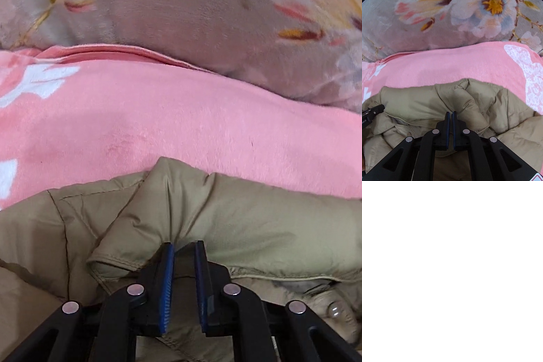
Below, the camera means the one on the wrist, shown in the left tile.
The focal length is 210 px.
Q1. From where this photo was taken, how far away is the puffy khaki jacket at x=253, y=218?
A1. Measured from the camera, the puffy khaki jacket at x=253, y=218 is 11.8 cm away.

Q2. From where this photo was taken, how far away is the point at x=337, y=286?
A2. Measured from the camera, the point at x=337, y=286 is 10.7 cm away.

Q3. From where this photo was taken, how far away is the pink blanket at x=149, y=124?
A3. Measured from the camera, the pink blanket at x=149, y=124 is 18.0 cm away.

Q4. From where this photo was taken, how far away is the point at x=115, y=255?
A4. Measured from the camera, the point at x=115, y=255 is 9.7 cm away.

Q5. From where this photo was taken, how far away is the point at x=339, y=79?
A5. Measured from the camera, the point at x=339, y=79 is 22.5 cm away.

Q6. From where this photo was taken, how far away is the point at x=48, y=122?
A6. Measured from the camera, the point at x=48, y=122 is 16.5 cm away.

